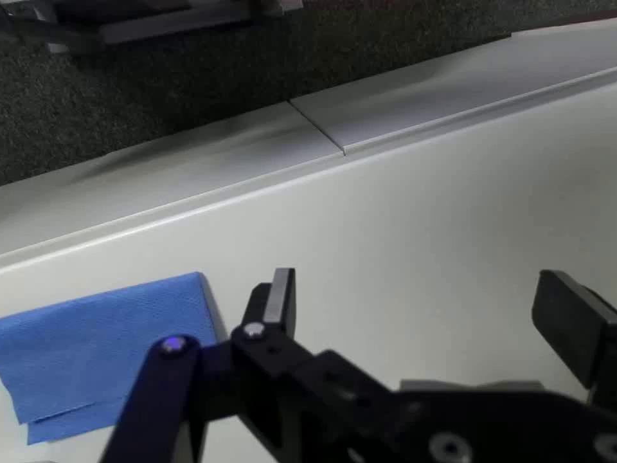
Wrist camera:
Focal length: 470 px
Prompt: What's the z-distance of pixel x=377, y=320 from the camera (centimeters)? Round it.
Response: 45 cm

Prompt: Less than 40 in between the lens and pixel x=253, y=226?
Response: Yes

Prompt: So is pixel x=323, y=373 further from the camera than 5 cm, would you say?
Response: Yes

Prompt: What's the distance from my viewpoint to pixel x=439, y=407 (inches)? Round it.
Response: 3 in

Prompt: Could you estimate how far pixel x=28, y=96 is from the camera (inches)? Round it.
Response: 43 in

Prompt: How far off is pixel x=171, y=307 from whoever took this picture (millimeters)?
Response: 408 mm

